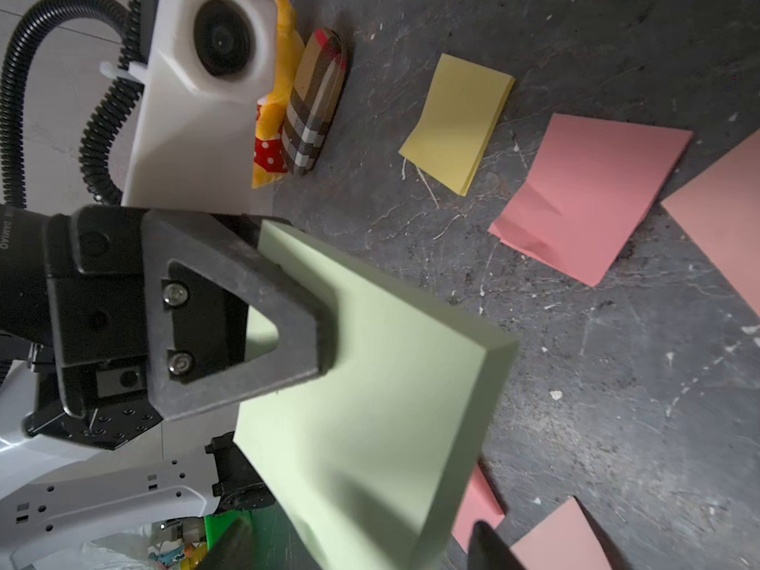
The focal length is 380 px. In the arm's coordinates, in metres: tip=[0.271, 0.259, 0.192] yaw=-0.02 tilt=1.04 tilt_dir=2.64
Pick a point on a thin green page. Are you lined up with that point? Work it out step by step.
Thin green page: pixel (362, 443)
Going straight down, the gripper lands at: (366, 536)
Error right in the image ≈ 0.003 m
Error up in the image ≈ 0.024 m
Image right, in the arm's axes = (cos(yaw), sin(yaw)) = (cos(-0.02), sin(-0.02)) = (1.000, -0.020)
Image up, in the arm's axes = (-sin(yaw), cos(yaw)) = (0.020, 1.000)
Move = error right * image right + error up * image up = 0.003 * (1.000, -0.020) + 0.024 * (0.020, 1.000) = (0.003, 0.024) m
Target = tip + move = (0.271, 0.259) + (0.003, 0.024) = (0.274, 0.283) m
Length of the move = sqrt(0.003^2 + 0.024^2) = 0.024 m
Lined up (within 0.02 m)? 0.024 >= 0.02, so no
